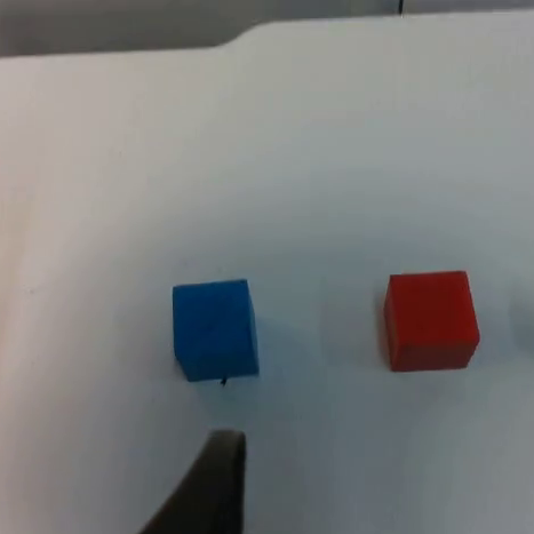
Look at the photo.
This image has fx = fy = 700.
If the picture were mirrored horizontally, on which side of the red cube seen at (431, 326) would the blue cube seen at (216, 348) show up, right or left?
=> right
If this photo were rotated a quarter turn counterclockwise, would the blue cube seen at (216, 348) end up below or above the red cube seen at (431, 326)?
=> below
